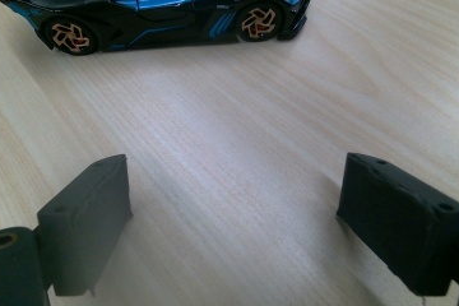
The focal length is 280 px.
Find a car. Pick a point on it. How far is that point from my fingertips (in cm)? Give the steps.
Where the fingertips would meet: at (231, 168), depth ≈ 11.2 cm
Car: at (82, 27), depth ≈ 12.8 cm
Forward = object depth − fingertip depth = 12.8 − 11.2 = 1.6 cm
Right of the fingertips ≈ -6.8 cm
Down from the fingertips ≈ -6.5 cm
Distance = √(forward² + right² + down²) = √(1.6² + (-6.8)² + (-6.5)²) = 9.5 cm
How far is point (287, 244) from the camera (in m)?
0.097
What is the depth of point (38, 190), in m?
0.109
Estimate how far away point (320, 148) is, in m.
0.114
